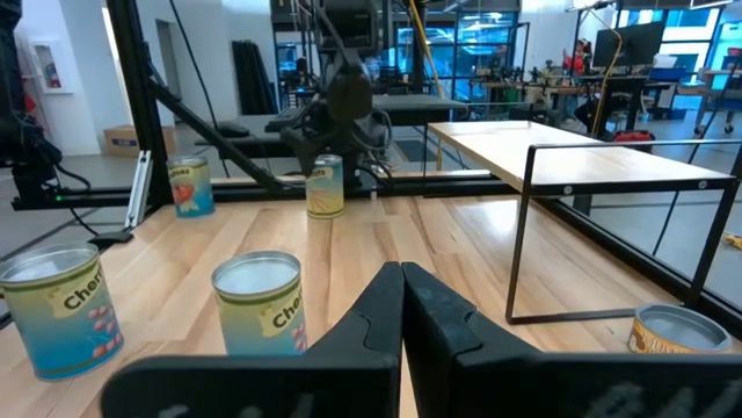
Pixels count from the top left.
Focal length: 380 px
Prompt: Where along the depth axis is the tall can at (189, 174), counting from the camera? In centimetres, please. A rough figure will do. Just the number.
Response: 64

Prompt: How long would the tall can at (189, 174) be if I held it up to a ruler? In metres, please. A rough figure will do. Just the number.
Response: 0.11

